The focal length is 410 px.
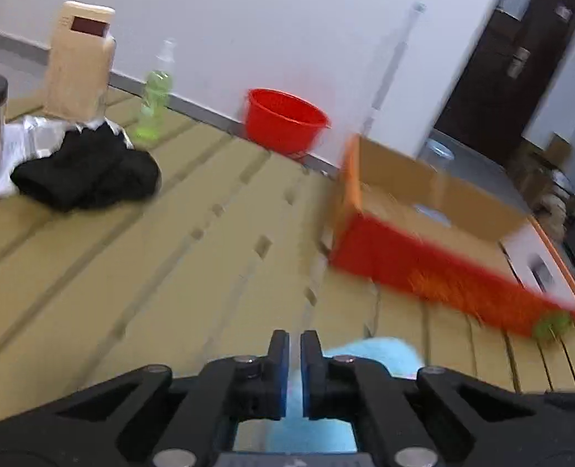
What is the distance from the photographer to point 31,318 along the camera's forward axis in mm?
240

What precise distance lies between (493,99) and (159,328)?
3973 millimetres

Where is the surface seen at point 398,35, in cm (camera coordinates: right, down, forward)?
(41.7, -75.2, 139.7)

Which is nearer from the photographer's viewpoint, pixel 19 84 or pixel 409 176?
pixel 409 176

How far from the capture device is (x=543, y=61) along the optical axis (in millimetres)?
3081

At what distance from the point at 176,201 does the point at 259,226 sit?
0.089m

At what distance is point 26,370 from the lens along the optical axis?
21.0 cm

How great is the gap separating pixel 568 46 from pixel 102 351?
13.935 feet

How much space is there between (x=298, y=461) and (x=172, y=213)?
0.357 metres

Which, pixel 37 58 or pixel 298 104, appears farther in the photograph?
pixel 37 58

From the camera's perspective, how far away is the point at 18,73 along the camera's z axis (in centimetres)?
189.3

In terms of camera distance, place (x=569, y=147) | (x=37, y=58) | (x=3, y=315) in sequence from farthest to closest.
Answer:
(x=569, y=147) > (x=37, y=58) > (x=3, y=315)

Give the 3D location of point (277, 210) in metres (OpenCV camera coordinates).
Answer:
(-0.011, -0.026, 0.463)

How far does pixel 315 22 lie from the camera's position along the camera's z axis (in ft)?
4.743

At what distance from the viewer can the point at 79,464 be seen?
53mm

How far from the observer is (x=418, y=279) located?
40.2 centimetres

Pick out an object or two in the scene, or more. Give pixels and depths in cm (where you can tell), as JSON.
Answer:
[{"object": "green bottle", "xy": [155, 100], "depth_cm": 47.5}, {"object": "red bucket", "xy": [285, 120], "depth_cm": 143.4}, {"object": "slatted wooden table", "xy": [80, 266], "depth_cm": 29.5}, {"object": "tan carton", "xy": [80, 62], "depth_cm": 42.5}, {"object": "black cloth", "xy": [85, 172], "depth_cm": 33.9}, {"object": "toy", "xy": [379, 355]}]

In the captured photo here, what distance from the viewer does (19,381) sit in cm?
20.2
